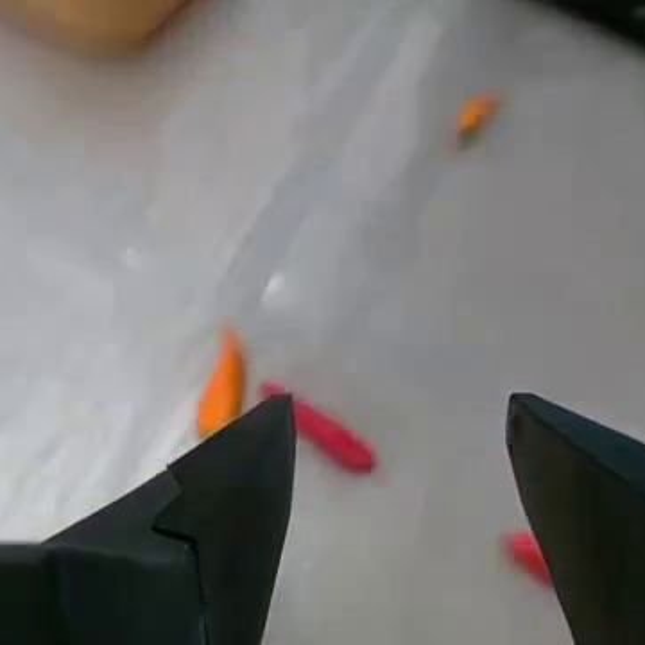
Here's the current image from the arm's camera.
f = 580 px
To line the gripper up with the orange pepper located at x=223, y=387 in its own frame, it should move 63 millimetres to the left and 53 millimetres down.
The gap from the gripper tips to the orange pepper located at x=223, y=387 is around 152 millimetres.
